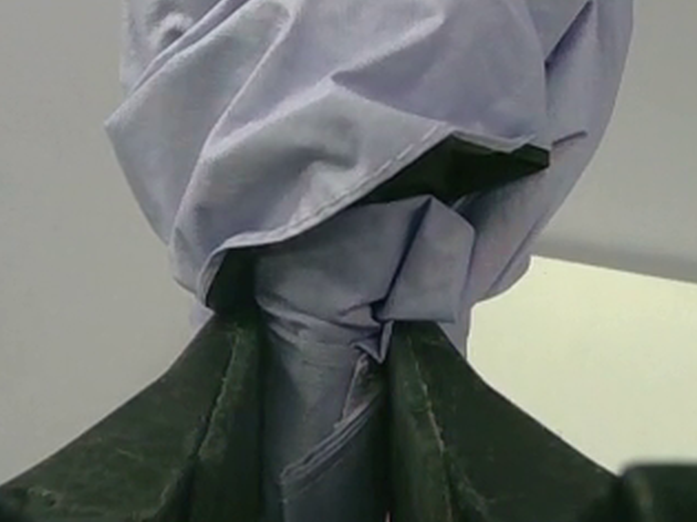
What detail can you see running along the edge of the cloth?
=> A line of stitching runs along its hem.
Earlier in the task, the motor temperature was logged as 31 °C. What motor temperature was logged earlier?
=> The motor temperature was logged as 31 °C.
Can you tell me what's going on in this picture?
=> Two dark gripper fingers are pinching a bunched-up, pale lilac-grey piece of fabric in front of a plain, light background.
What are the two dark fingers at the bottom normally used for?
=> Gripping and holding things
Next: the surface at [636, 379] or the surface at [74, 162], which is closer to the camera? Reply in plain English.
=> The surface at [636, 379] is the nearer one.
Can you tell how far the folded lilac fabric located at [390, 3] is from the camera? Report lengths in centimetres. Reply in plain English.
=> The folded lilac fabric located at [390, 3] sits about 11cm away.
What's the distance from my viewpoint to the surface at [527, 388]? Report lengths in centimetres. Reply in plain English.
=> It's roughly 75cm from the lens.
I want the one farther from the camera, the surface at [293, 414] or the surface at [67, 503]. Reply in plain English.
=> The more distant is the surface at [293, 414].
